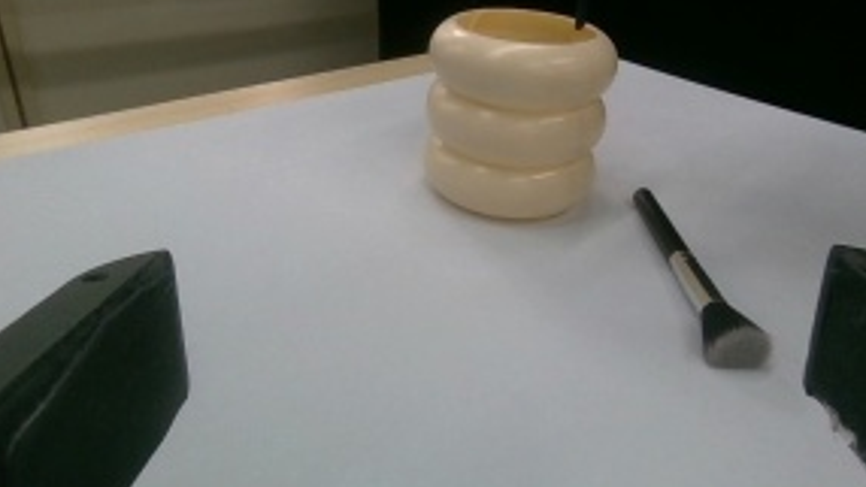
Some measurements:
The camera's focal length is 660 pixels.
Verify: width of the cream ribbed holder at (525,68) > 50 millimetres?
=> Yes
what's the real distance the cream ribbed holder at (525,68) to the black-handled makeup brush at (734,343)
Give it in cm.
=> 15.6 centimetres
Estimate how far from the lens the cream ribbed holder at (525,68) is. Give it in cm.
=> 31.9 centimetres
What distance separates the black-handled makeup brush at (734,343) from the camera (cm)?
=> 26.6 centimetres
